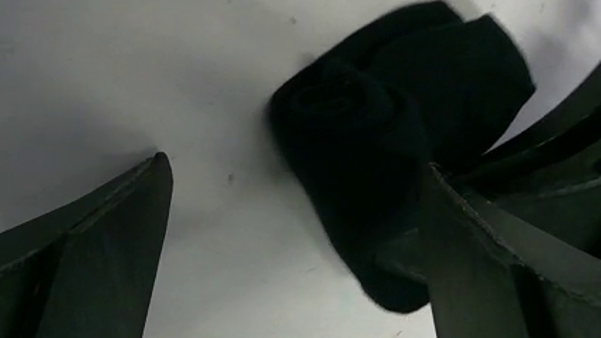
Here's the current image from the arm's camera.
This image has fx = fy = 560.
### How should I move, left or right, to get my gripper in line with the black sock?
right

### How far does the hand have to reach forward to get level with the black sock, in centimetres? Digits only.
1.8

